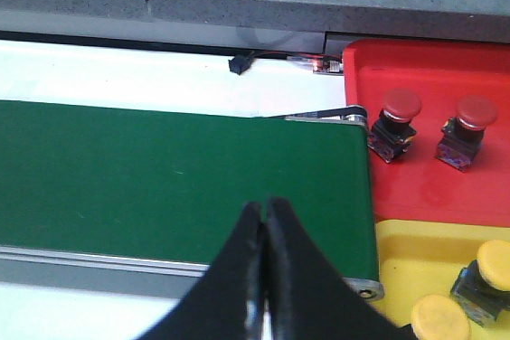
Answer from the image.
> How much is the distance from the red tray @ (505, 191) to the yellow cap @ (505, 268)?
6.1 in
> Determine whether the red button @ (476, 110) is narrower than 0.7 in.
nope
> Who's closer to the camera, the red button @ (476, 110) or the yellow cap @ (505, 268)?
the yellow cap
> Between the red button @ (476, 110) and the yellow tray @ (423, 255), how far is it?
5.6 in
